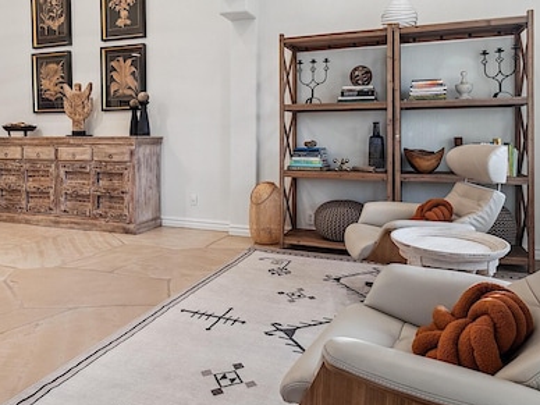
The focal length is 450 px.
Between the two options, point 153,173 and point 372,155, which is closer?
point 372,155

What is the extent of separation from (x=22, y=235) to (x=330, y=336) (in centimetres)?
418

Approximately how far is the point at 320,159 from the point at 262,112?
0.92m

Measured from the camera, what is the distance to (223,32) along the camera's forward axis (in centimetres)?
472

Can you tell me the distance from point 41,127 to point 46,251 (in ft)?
7.38

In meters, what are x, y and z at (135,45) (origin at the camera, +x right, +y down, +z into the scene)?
(-1.55, -1.81, 5.00)

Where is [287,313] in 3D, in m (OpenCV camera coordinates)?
(0.09, 0.63, 2.62)

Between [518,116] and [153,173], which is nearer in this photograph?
[518,116]

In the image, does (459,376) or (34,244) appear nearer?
(459,376)

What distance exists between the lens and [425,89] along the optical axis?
12.4 feet

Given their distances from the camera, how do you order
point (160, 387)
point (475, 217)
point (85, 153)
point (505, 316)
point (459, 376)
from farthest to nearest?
point (85, 153) → point (475, 217) → point (160, 387) → point (505, 316) → point (459, 376)

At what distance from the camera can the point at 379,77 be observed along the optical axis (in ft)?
14.0

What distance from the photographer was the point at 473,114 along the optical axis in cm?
401

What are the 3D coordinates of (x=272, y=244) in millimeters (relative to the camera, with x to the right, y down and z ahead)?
(12, 395, 4385)

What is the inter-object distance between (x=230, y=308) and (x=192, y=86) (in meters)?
2.97

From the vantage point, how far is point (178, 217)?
16.9 feet

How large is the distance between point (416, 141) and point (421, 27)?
102 cm

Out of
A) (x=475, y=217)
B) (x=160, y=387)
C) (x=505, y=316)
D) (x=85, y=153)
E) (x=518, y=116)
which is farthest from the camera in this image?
(x=85, y=153)

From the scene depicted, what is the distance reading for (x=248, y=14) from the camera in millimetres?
4344

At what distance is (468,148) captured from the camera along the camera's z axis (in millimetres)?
3007

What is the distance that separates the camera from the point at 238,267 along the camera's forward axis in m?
3.53

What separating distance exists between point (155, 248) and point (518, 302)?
3.38 metres

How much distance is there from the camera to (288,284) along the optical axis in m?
3.15
